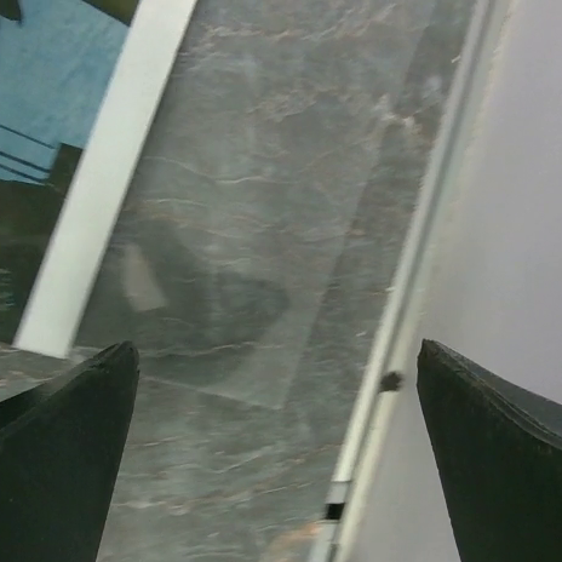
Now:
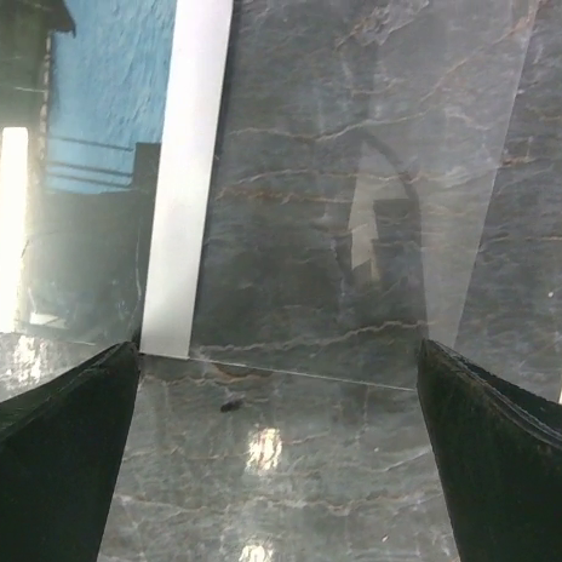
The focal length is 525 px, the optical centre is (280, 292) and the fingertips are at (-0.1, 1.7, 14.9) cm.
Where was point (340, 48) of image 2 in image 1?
[248, 115]
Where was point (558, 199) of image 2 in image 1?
[373, 265]
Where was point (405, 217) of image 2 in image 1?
[272, 259]
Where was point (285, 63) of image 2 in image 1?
[204, 113]
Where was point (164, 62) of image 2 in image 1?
[104, 79]
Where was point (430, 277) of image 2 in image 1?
[283, 310]
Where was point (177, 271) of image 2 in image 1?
[73, 271]
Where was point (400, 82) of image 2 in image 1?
[286, 154]
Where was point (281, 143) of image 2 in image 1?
[189, 177]
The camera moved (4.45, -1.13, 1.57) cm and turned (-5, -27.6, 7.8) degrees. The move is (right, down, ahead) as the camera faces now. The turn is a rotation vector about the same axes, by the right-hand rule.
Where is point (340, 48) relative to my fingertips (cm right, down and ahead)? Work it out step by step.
Same point in image 1: (248, 115)
Lens distortion: small
Corrected for the turn = (248, 115) rotated by (5, 27.6, -7.8) degrees = (486, 33)
Disparity in x = 486 - 340 = 146 px
Pixels from centre = 486 - 280 = 206 px
Depth = (focal length * move right - pixels from centre * move ahead) / disparity = (525 * 4.45 - 206 * 1.57) / 146 = (2336.25 - 323.42) / 146 = 2012.83 / 146 = 13.8 cm
Right of the camera = (x - centre x) * depth / focal length = (340 - 280) * 13.8 / 525 = 1.6 cm
Down from the camera = (y - centre y) * depth / focal length = (48 - 292) * 13.8 / 525 = -6.4 cm
Offset = (right, down, depth) - fingertips = (1.6, -6.4, 13.8) - (-0.1, 1.7, 14.9) = (1.7, -8.1, -1.1) cm
Between the fingers? no
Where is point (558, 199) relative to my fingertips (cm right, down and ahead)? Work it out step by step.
Same point in image 1: (373, 265)
Lens distortion: small
Corrected for the turn = (373, 265) rotated by (5, 27.6, -7.8) degrees = (677, 170)
Disparity in x = 677 - 558 = 119 px
Pixels from centre = 677 - 280 = 397 px
Depth = (focal length * move right - pixels from centre * move ahead) / disparity = (525 * 4.45 - 397 * 1.57) / 119 = (2336.25 - 623.29) / 119 = 1712.96 / 119 = 14.4 cm
Right of the camera = (x - centre x) * depth / focal length = (558 - 280) * 14.4 / 525 = 7.6 cm
Down from the camera = (y - centre y) * depth / focal length = (199 - 292) * 14.4 / 525 = -2.6 cm
Offset = (right, down, depth) - fingertips = (7.6, -2.6, 14.4) - (-0.1, 1.7, 14.9) = (7.7, -4.3, -0.5) cm
Between the fingers? no
